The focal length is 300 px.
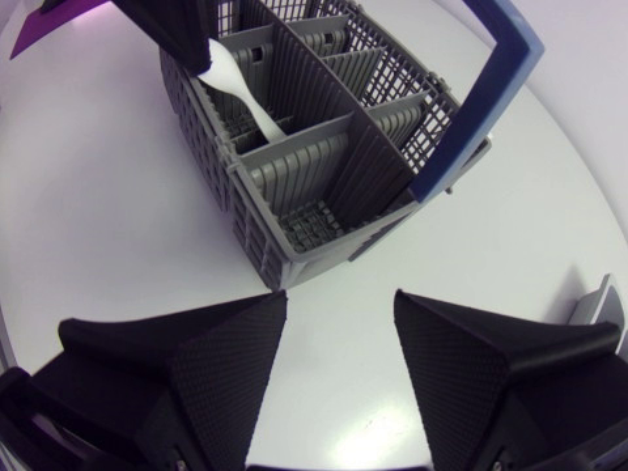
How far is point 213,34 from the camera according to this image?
0.502ft

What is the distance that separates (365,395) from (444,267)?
5.37 inches

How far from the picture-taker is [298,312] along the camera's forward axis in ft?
0.73

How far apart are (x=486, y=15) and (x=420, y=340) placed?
10.7 cm

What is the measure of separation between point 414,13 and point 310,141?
1.635ft

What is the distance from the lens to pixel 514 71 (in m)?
0.06

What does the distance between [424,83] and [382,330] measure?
192 millimetres

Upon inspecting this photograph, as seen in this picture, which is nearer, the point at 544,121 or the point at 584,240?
the point at 584,240

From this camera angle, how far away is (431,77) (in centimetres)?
17.2

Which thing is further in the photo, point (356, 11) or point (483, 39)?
point (483, 39)

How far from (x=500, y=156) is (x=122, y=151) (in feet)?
1.47

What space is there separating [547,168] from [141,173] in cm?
53.6

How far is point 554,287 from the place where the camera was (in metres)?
0.28

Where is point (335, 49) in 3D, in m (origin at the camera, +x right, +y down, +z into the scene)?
(0.015, -0.159, 0.219)

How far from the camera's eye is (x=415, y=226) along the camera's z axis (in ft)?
0.88

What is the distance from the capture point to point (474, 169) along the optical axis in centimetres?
31.0

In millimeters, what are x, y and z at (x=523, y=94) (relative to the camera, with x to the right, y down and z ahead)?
(394, -267, 415)

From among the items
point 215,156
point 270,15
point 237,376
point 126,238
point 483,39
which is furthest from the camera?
point 483,39

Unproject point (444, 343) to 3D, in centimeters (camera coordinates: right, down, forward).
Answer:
(3.5, 3.0, 7.3)

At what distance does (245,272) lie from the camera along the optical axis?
226 millimetres

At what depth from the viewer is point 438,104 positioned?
0.576 ft

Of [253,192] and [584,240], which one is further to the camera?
[584,240]

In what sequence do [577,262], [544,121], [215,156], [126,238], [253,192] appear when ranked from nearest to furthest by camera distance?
[253,192]
[215,156]
[126,238]
[577,262]
[544,121]
